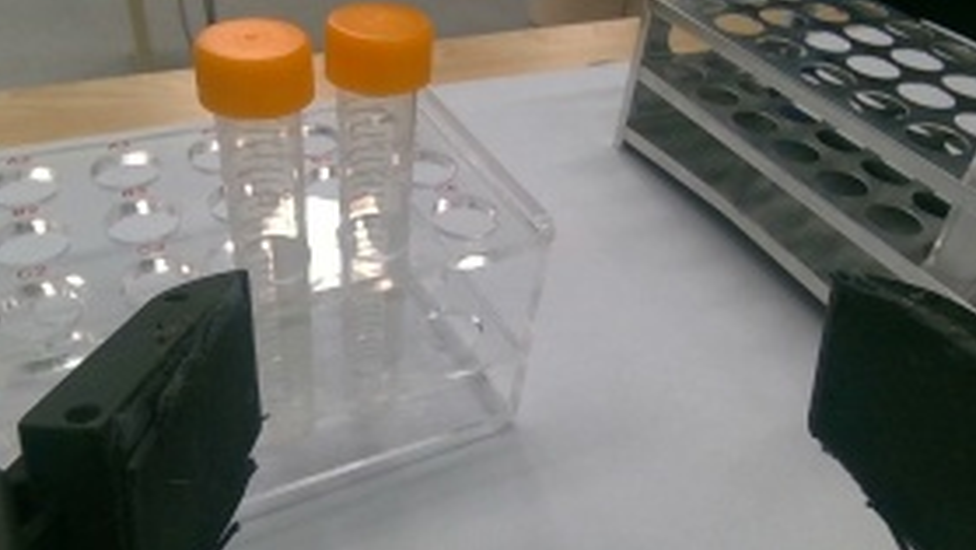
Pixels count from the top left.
Report the depth value at the orange cap at (x=253, y=54). I need it in meters.
Answer:
0.131 metres
For a two-finger grasp, how wide is the orange cap at (x=253, y=54) in meters?
Answer:
0.019 metres
